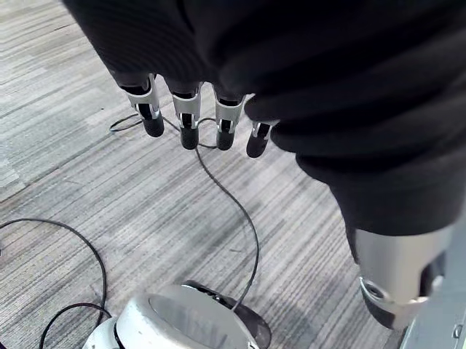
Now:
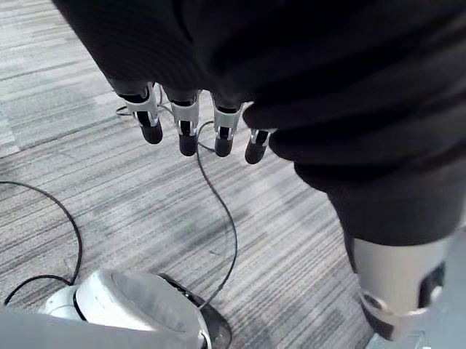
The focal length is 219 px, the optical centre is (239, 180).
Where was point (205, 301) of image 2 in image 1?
[237, 301]
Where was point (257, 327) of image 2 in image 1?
[295, 317]
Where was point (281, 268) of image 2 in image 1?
[307, 253]
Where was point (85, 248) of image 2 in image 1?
[108, 270]
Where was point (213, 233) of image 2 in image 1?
[230, 230]
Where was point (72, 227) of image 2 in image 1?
[91, 251]
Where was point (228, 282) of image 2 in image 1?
[256, 277]
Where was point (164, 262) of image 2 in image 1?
[187, 268]
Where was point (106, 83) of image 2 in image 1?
[94, 102]
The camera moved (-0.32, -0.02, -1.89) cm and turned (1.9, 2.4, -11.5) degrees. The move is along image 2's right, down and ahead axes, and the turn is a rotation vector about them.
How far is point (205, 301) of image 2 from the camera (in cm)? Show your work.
In image 1: (237, 301)
Lens distortion: small
With the camera's turn undone = (237, 301) rotated by (-1.9, -2.4, 11.5) degrees = (202, 307)
Parallax in y = 307 − 301 = 6 px, too small to triangulate
Depth by eye ≈ 44.0 cm
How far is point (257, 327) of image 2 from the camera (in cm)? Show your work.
In image 1: (295, 317)
Lens distortion: small
With the camera's turn undone = (295, 317) rotated by (-1.9, -2.4, 11.5) degrees = (257, 334)
Parallax in y = 334 − 327 = 7 px, too small to triangulate
Depth by eye ≈ 43.4 cm
